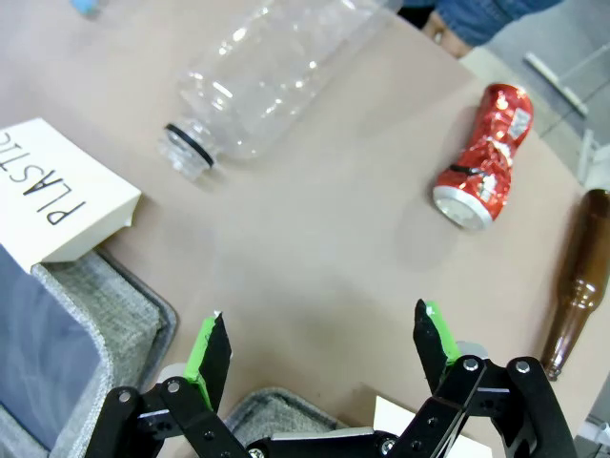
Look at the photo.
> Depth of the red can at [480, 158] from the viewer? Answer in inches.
9.2 inches
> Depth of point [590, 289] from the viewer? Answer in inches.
9.4 inches
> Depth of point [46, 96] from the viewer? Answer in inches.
9.4 inches
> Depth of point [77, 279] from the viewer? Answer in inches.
6.6 inches
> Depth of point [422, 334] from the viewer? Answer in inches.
5.1 inches
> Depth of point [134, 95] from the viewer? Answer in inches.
9.8 inches
